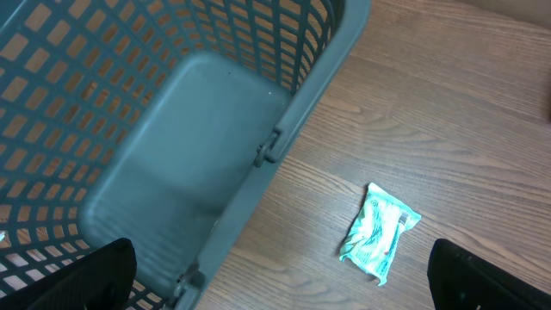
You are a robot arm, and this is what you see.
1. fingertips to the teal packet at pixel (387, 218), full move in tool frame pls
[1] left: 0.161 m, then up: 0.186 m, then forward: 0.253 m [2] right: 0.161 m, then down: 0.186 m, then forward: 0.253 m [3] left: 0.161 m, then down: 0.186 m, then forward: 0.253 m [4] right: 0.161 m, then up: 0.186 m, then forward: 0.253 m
[2]
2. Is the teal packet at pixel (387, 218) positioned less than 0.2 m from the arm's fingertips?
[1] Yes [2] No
[2]
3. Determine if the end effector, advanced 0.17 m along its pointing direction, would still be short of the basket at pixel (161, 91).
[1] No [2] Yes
[2]
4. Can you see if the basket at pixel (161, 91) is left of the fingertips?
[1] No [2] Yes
[2]
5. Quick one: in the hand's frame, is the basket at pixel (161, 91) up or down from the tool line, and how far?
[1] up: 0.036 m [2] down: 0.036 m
[2]
